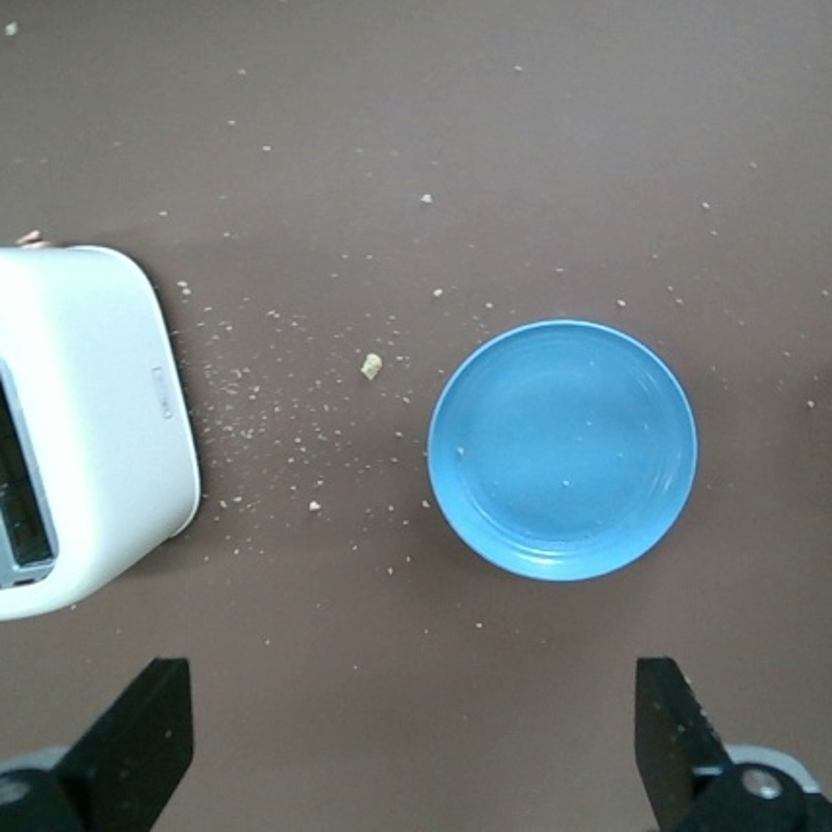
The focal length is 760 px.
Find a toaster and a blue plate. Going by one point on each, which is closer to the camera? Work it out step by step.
Toaster: at (10, 380), depth ≈ 42.5 cm
Blue plate: at (564, 427), depth ≈ 57.2 cm
Compare the depths: 42.5 < 57.2
Closer: toaster
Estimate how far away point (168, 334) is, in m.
0.580
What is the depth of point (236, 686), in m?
0.628
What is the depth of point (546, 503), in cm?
58.2
